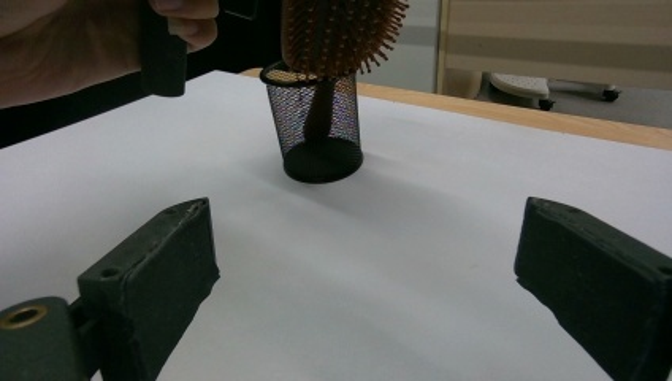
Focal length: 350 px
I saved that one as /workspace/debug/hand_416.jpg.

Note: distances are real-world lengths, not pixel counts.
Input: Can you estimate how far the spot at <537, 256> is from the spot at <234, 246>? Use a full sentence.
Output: The spot at <234, 246> and the spot at <537, 256> are 22.5 cm apart.
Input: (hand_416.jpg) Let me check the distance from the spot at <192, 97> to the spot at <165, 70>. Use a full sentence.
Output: As the crow flies, the spot at <192, 97> to the spot at <165, 70> is 36.4 cm.
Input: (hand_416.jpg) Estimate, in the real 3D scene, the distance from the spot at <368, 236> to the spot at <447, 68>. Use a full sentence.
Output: The vector from the spot at <368, 236> to the spot at <447, 68> has a length of 142.3 cm.
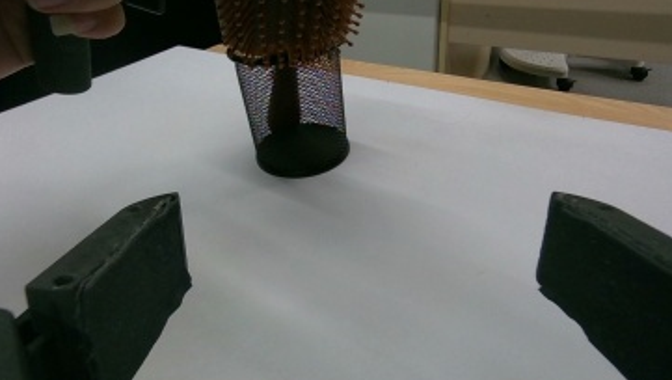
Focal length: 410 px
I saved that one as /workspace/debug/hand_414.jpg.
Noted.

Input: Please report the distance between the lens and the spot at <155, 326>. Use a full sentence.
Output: Relative to the camera, the spot at <155, 326> sits at a depth of 7.9 cm.
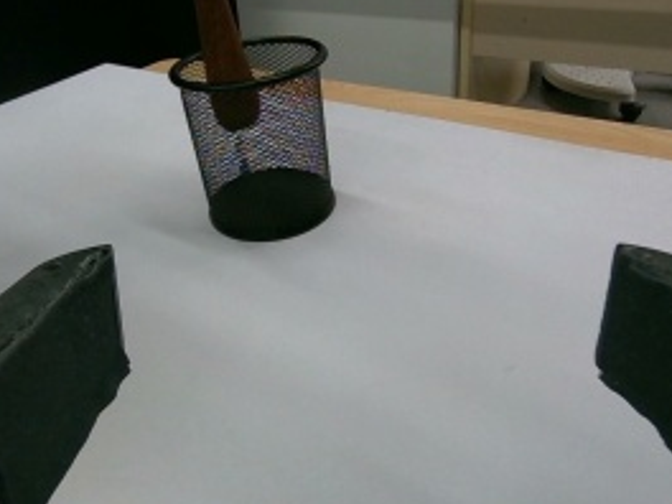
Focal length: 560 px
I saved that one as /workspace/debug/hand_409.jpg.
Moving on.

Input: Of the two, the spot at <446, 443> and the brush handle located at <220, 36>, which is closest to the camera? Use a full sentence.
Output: Out of the spot at <446, 443> and the brush handle located at <220, 36>, closest to the camera is the spot at <446, 443>.
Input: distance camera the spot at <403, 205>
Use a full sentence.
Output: Relative to the camera, the spot at <403, 205> sits at a depth of 35.4 cm.
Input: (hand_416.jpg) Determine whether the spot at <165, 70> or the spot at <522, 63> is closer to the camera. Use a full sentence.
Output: Of the spot at <165, 70> and the spot at <522, 63>, the camera is closer to the spot at <165, 70>.
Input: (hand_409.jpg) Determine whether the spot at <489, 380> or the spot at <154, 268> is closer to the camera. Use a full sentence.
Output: Between the spot at <489, 380> and the spot at <154, 268>, the one closer to the camera is the spot at <489, 380>.
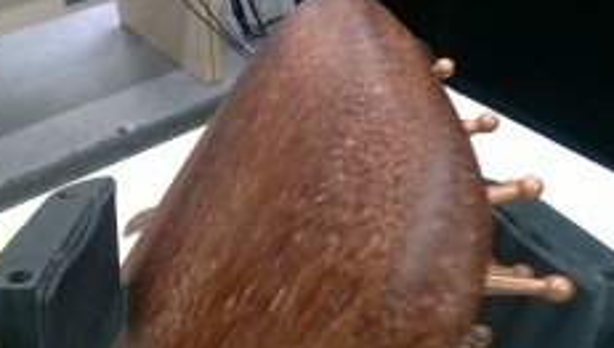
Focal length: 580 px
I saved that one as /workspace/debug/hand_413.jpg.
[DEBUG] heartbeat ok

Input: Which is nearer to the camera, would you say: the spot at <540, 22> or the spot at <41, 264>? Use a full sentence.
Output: Between the spot at <41, 264> and the spot at <540, 22>, the nearer to the camera turns out to be the spot at <41, 264>.
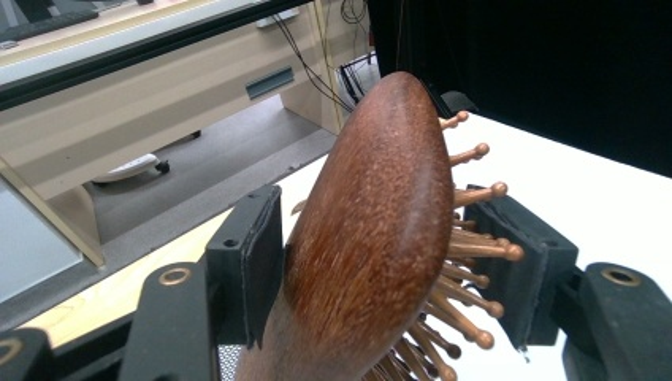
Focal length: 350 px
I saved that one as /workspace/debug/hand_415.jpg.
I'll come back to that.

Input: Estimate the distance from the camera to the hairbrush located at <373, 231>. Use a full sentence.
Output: From the lens, the hairbrush located at <373, 231> is about 6.6 cm away.
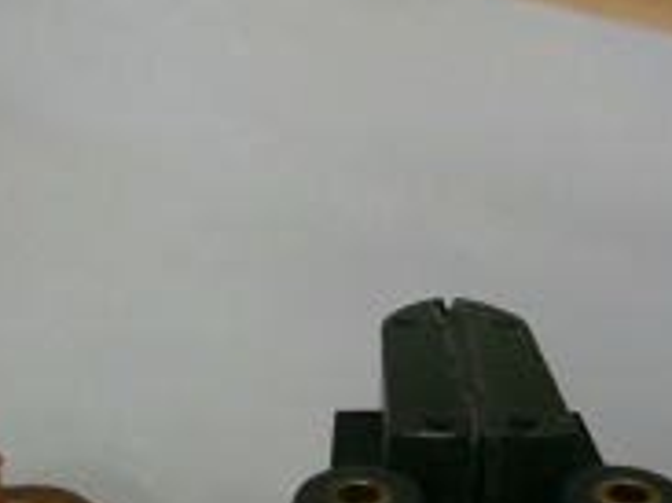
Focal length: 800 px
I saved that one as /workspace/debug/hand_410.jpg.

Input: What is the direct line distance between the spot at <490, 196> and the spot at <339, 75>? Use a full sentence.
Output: The segment joining the spot at <490, 196> and the spot at <339, 75> has a length of 6.2 cm.
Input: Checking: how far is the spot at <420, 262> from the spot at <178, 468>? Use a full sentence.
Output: The estimated distance from the spot at <178, 468> to the spot at <420, 262> is 7.5 cm.
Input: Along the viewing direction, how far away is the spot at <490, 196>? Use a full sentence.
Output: From where the picture was taken, the spot at <490, 196> is about 20.8 cm away.
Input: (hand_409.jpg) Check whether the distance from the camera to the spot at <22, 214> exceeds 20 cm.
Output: yes
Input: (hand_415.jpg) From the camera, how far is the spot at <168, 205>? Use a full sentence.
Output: The spot at <168, 205> appears at a camera distance of 153.4 cm.
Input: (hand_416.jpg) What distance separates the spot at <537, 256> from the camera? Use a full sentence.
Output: The spot at <537, 256> has a depth from the camera of 8.9 cm.
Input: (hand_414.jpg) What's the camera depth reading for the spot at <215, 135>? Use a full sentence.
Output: The camera is separated from the spot at <215, 135> by 40.4 cm.
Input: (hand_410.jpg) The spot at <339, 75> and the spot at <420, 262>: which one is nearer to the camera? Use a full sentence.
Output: Of the spot at <339, 75> and the spot at <420, 262>, the camera is closer to the spot at <420, 262>.
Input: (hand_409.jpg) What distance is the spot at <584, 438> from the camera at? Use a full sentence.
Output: The spot at <584, 438> appears at a camera distance of 21.3 cm.
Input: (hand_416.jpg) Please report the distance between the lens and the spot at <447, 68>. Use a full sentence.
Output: From where the picture was taken, the spot at <447, 68> is about 149.0 cm away.
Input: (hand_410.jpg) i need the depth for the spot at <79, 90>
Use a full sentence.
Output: The spot at <79, 90> appears at a camera distance of 23.8 cm.
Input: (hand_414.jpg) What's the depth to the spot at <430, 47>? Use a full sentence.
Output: The estimated depth of the spot at <430, 47> from the camera is 149.1 cm.
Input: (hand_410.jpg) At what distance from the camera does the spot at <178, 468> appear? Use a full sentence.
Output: From the lens, the spot at <178, 468> is about 16.5 cm away.
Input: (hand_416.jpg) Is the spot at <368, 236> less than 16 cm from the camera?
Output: no
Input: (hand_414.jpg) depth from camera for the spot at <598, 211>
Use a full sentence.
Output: The spot at <598, 211> lies at roughly 8.5 cm from the camera.
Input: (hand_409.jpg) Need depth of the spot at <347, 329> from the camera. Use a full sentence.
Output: The scene depth at the spot at <347, 329> is 26.8 cm.
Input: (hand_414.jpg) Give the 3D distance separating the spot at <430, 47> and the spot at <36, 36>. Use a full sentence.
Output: The distance from the spot at <430, 47> to the spot at <36, 36> is 146.5 cm.
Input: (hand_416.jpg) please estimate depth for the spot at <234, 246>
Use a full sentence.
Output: The spot at <234, 246> appears at a camera distance of 27.0 cm.
